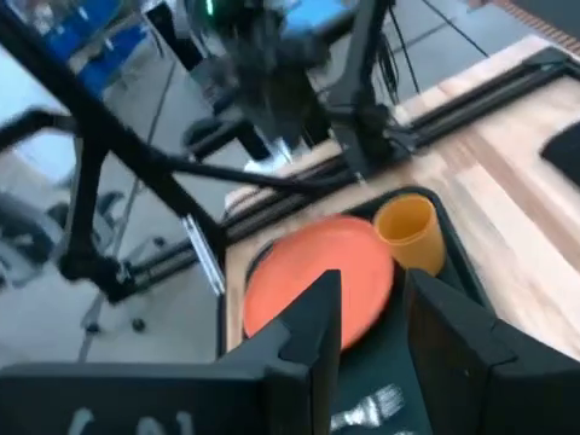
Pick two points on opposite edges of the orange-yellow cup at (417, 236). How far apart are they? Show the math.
Real span ≈ 11.8 cm
Edge pixels: (391, 199), (440, 269)
Apparent span = √((440 − 391)² + (269 − 199)²) = 85 px
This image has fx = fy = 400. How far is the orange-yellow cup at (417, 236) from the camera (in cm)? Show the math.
Depth = focal length × real span ÷ apparent span = 400 × 11.8 ÷ 85 = 55.5 cm
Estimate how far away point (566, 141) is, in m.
0.582
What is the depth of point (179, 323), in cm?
192.6
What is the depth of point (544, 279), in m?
0.485
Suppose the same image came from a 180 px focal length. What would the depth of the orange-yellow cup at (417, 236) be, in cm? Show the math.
Depth = focal length × real span ÷ apparent span = 180 × 11.8 ÷ 85 = 25.0 cm
